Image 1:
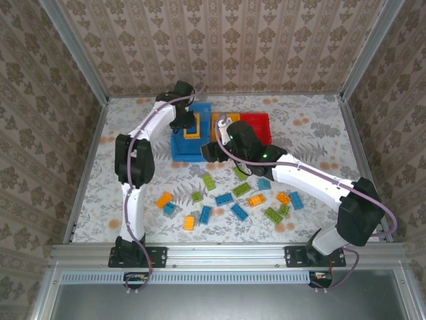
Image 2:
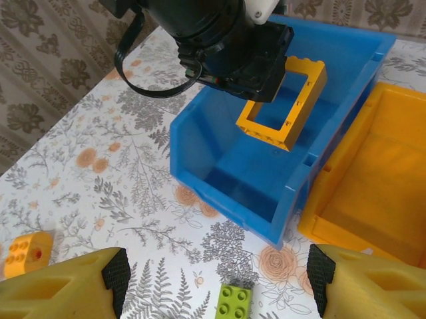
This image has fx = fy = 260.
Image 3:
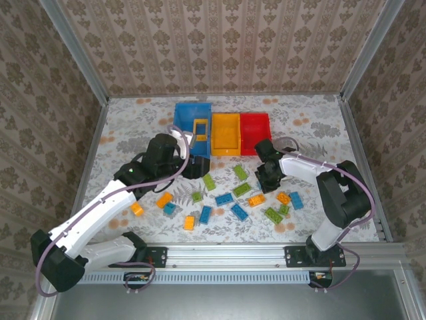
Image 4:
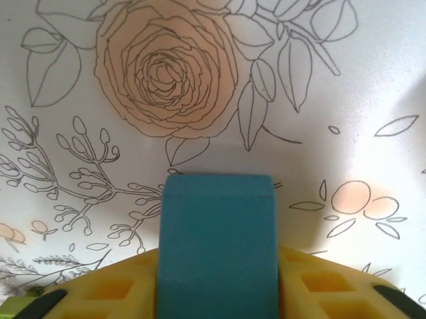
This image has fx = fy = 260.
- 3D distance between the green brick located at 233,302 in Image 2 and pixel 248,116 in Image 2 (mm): 199
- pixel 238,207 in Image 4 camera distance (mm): 70
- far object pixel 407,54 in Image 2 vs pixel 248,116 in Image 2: pixel 407,54 in Image 2
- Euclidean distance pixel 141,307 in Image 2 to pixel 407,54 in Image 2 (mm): 506
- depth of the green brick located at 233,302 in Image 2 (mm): 262
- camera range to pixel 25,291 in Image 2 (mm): 64
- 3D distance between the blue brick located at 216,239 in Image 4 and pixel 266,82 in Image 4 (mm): 43
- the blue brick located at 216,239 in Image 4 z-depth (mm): 70
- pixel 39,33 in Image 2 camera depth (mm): 502
